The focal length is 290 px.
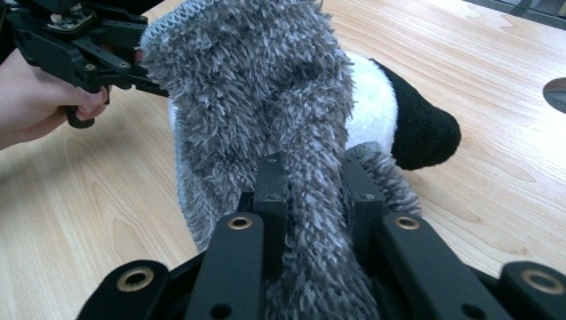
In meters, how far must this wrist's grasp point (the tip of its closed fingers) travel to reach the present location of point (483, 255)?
0.18

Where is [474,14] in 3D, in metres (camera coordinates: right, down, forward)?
(0.231, -0.175, 0.346)

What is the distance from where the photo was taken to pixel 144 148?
32.4 cm

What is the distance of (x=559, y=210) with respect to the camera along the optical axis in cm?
21.8

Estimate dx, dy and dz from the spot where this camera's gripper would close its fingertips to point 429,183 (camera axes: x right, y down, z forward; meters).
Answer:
(0.116, 0.014, 0.133)

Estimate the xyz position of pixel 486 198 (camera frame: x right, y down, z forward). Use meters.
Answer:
(0.164, 0.031, 0.231)

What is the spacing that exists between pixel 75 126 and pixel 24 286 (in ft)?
0.50

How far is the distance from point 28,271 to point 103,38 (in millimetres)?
225

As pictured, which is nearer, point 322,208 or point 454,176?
point 322,208

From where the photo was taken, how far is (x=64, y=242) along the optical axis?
0.28 meters

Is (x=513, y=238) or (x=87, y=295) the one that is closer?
(x=513, y=238)

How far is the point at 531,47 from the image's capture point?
0.30 metres

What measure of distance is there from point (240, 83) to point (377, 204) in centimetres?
6.4

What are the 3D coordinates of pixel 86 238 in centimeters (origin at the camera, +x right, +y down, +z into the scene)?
(-18.8, 7.5, 27.6)

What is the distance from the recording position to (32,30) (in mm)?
207

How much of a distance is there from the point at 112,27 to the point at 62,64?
0.209ft

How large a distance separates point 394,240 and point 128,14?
309mm

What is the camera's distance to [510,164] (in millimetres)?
242

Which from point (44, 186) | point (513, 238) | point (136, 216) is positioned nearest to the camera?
point (513, 238)

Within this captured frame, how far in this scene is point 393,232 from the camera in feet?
0.22

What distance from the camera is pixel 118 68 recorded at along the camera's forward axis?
8.44 inches

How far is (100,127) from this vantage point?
35.7cm

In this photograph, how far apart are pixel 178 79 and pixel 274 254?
0.241 feet

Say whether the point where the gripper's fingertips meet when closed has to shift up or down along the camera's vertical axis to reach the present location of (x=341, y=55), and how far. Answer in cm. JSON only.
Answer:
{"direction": "up", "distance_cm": 4.1}

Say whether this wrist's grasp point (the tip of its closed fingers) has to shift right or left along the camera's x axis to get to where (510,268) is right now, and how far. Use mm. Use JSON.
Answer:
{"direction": "right", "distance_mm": 37}

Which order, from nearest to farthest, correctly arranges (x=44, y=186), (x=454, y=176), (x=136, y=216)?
(x=454, y=176)
(x=136, y=216)
(x=44, y=186)

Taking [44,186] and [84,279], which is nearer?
[84,279]
